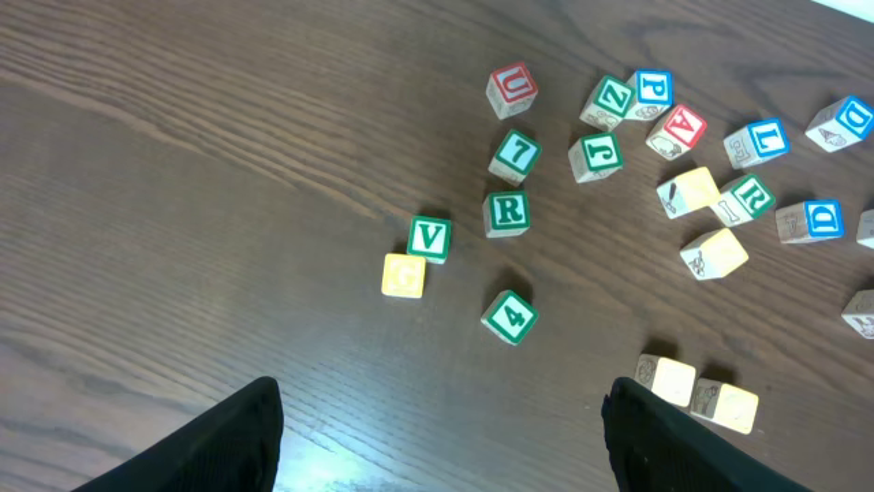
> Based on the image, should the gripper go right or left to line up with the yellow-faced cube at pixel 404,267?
Left.
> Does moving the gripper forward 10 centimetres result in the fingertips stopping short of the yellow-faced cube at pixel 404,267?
Yes.
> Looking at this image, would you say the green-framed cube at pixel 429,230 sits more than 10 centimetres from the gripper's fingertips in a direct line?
Yes.
